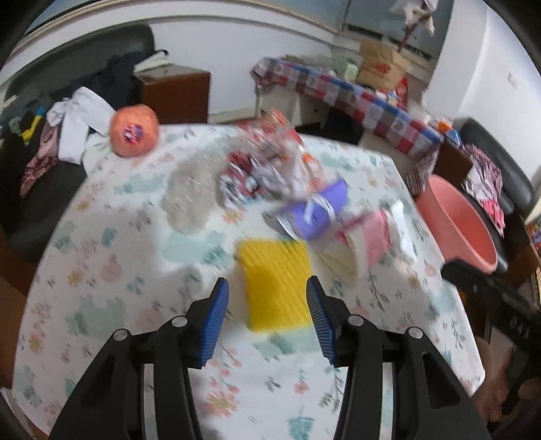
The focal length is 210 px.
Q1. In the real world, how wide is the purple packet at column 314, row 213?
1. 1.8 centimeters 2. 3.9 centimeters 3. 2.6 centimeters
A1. 2

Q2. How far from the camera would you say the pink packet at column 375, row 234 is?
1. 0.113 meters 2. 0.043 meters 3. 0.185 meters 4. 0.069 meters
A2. 3

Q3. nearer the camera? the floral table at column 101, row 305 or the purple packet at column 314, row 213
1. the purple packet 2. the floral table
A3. 2

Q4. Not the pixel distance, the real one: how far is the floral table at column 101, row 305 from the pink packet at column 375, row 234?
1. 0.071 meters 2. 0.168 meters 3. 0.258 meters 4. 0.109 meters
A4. 3

